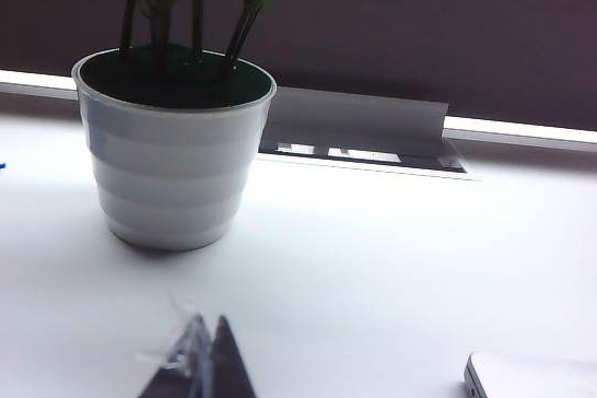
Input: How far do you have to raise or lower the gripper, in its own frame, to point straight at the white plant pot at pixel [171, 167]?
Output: 11.3 centimeters down.
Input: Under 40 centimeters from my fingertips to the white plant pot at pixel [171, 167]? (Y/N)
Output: Y.
